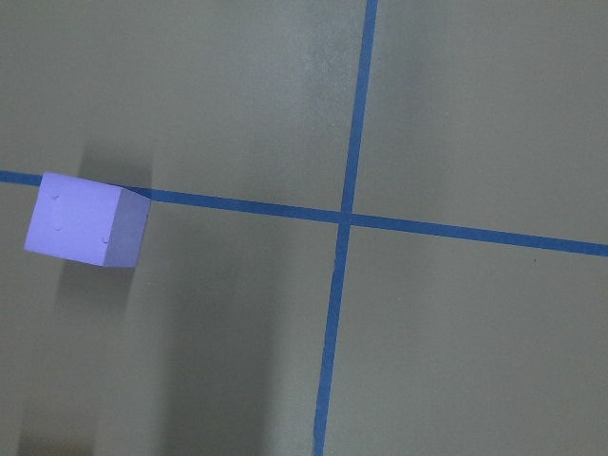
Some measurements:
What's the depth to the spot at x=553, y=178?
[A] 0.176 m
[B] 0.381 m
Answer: [B]
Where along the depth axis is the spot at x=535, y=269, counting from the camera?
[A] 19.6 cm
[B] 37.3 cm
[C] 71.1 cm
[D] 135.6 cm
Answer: [B]
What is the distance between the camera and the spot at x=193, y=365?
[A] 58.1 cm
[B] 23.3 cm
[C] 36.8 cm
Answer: [C]
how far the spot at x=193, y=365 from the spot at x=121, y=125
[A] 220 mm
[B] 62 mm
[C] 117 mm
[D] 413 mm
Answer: [A]
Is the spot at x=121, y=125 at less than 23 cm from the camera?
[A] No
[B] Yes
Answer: [A]
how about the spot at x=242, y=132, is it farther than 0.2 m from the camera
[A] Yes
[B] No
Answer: [A]
